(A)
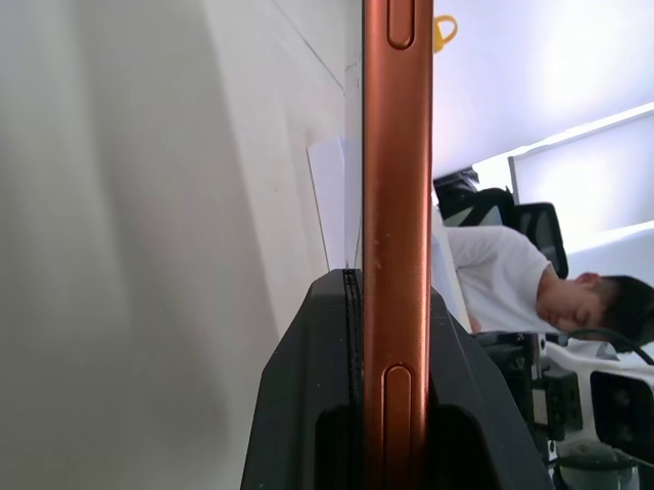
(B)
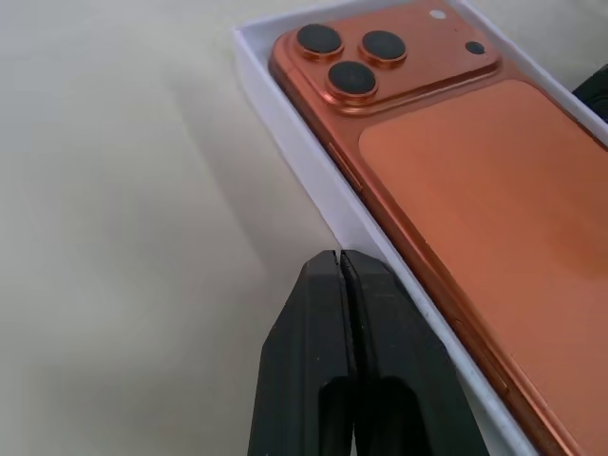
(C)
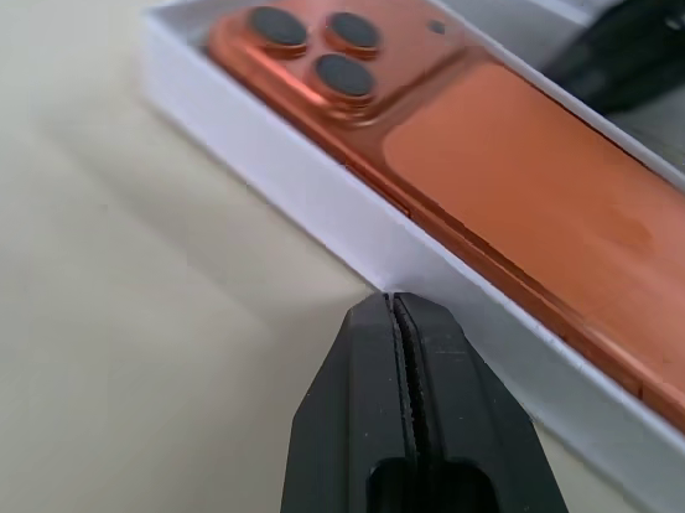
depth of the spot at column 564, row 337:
8.7 centimetres
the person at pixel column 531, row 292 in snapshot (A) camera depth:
99.6 centimetres
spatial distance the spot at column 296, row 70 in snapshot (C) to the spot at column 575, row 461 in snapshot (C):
9.8 centimetres
